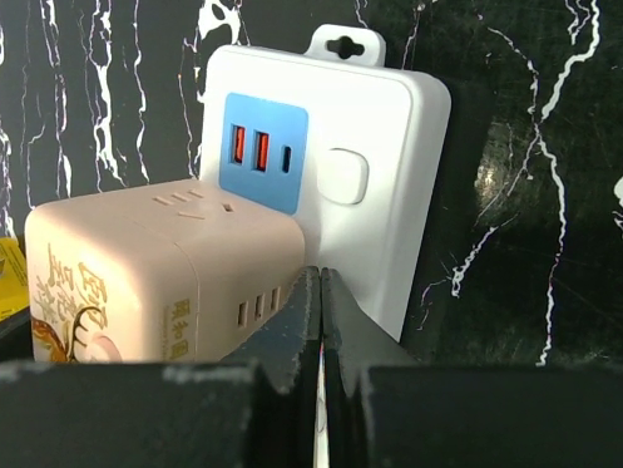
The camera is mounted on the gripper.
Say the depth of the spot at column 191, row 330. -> 0.120 m.
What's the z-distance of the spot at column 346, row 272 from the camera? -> 0.150 m.
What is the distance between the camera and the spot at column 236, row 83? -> 0.158 m.
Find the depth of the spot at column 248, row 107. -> 0.156 m.
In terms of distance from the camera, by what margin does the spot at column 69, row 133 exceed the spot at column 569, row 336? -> 0.175 m.
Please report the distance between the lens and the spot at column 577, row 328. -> 0.138 m.
